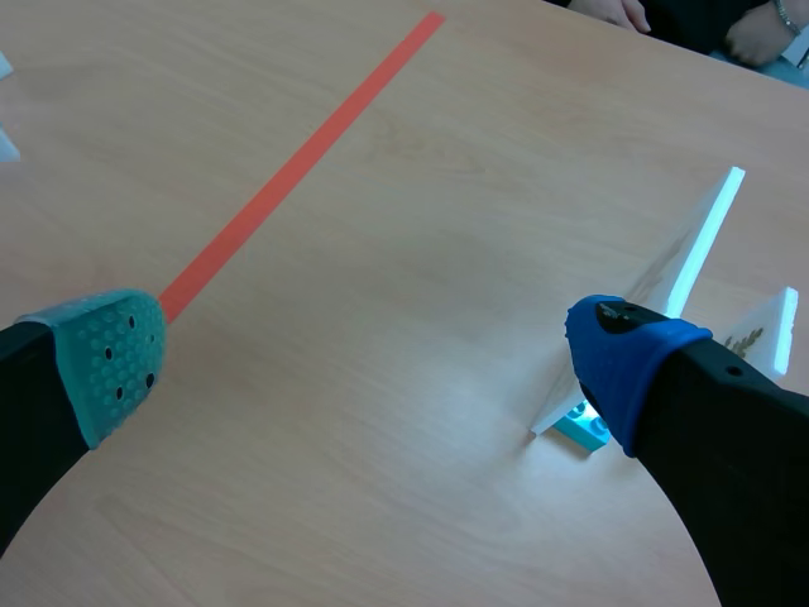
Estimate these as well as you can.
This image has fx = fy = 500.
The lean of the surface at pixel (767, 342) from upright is 9 degrees.
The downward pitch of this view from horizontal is 60 degrees.
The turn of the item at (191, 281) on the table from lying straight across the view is 62 degrees.
